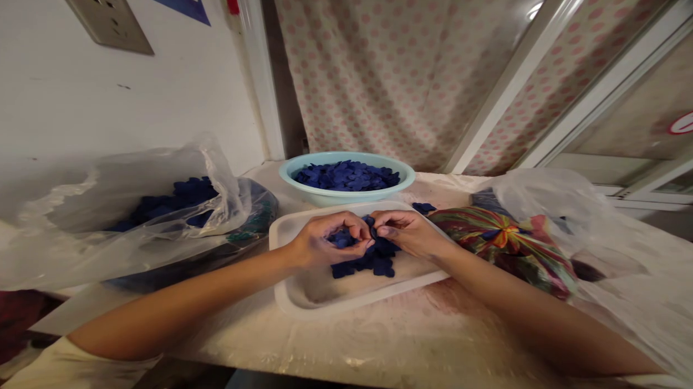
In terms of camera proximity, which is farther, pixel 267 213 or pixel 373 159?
pixel 373 159

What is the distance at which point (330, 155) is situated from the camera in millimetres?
514

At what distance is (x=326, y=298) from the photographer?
25.5 centimetres

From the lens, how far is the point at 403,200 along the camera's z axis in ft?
1.691

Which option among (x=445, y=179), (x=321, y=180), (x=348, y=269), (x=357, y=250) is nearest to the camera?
(x=357, y=250)

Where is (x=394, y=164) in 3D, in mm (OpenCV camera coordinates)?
(145, -121, 529)

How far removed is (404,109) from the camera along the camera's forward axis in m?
0.677

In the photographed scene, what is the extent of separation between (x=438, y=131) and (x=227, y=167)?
809 mm

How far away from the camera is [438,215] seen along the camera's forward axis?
14.73 inches

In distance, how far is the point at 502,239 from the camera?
0.283 meters

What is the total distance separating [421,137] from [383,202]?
567 millimetres

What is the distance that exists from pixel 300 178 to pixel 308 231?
302mm

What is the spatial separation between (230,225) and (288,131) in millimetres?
831

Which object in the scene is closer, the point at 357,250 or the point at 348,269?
the point at 357,250

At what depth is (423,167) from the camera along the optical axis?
89.6 centimetres

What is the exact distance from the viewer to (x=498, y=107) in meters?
0.571

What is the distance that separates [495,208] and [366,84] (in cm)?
69.4

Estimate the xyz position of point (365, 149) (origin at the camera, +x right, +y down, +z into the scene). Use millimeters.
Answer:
(89, -284, 814)

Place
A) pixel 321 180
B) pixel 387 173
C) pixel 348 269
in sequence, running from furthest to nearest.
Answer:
pixel 387 173 → pixel 321 180 → pixel 348 269

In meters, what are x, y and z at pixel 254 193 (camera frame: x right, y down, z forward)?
(-0.201, -0.004, 0.374)

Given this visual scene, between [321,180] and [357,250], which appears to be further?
[321,180]

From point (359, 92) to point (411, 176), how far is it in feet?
1.740

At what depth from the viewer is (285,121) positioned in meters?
0.871
